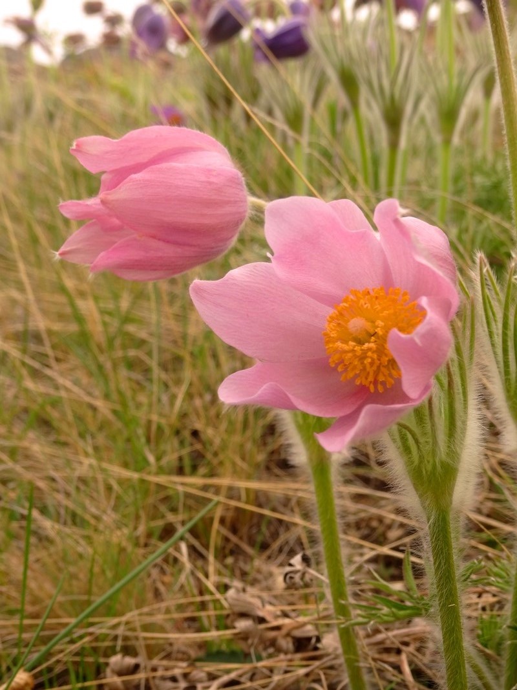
The depth of the surface at x=278, y=462 is 0.451 metres.
The distance from the camera to the surface at x=95, y=539 comes out to 0.360 metres.
The depth of the open pink flower at x=337, y=315 is 0.234 metres.
distance from the open pink flower at x=337, y=315 to the hairy flower stem at x=336, y=566 is roughly 0.082 metres
From the lens, the thin grass stalk at x=119, y=586 is about 0.304 metres away.
